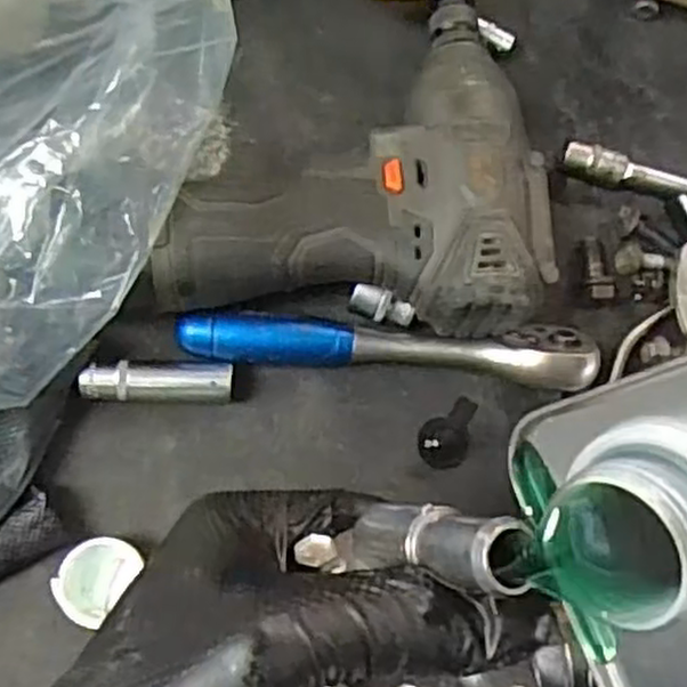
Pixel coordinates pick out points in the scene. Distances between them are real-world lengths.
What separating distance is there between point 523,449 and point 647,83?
0.949 ft

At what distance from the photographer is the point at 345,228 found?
1.134 feet

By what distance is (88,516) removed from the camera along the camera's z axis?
362 millimetres

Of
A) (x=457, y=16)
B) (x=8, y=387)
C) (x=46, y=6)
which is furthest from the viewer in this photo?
(x=457, y=16)

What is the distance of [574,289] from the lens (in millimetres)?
398

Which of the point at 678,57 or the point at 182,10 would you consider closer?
the point at 182,10

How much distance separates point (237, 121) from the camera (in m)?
0.394

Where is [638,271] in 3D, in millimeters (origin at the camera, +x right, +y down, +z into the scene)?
(134, -33, 389)

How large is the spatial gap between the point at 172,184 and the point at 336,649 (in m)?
0.197

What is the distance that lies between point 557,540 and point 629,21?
331 millimetres

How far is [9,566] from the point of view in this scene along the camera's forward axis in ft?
1.124

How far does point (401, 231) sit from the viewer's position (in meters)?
0.345

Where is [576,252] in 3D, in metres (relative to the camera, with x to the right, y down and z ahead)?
(0.109, -0.042, 0.399)

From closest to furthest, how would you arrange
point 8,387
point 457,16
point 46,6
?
point 8,387, point 46,6, point 457,16

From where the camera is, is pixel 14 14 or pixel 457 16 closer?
pixel 14 14

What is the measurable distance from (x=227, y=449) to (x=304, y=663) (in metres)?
0.185

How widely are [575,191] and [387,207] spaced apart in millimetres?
110

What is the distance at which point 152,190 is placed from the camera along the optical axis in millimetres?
321

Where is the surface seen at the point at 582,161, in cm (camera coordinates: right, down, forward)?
(11.0, -8.4, 39.4)

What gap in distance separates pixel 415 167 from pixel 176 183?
0.327 ft

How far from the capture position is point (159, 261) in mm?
325

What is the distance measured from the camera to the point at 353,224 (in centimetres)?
34.7

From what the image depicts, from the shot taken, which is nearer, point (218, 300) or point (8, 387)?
point (8, 387)
